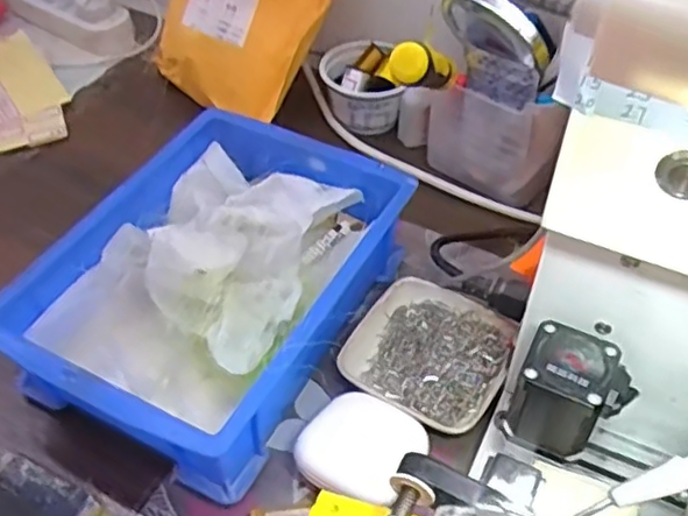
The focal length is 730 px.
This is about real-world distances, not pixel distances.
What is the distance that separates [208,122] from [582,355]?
1.071ft

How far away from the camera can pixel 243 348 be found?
45.3 centimetres

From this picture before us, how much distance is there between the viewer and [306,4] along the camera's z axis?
0.615 metres

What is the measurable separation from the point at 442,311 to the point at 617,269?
16.6cm

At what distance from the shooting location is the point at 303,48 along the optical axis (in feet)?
2.044

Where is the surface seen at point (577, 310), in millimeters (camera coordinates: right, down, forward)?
(120, 27, 374)

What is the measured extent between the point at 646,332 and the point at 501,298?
11.1 centimetres

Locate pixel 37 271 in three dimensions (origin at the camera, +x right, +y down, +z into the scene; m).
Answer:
(-0.189, 0.009, 0.453)

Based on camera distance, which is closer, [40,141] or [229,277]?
[229,277]

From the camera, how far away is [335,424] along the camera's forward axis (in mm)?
432

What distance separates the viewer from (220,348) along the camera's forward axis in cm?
44.5

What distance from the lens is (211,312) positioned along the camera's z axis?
45.7cm

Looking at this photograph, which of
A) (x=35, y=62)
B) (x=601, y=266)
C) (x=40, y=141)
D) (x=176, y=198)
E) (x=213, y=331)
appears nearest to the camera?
(x=601, y=266)

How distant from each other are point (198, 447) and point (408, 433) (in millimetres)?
122

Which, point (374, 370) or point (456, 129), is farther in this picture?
point (456, 129)

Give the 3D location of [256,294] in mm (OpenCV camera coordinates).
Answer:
(-56, 23, 468)

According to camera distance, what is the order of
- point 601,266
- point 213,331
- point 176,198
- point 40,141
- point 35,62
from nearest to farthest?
point 601,266 → point 213,331 → point 176,198 → point 40,141 → point 35,62

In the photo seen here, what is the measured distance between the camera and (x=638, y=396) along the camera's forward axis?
1.290 ft

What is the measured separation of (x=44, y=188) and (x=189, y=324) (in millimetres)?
246

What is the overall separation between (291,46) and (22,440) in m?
0.375

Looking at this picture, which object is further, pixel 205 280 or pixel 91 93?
pixel 91 93

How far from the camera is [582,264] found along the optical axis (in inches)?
14.03

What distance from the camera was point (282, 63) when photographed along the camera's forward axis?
62.9 cm
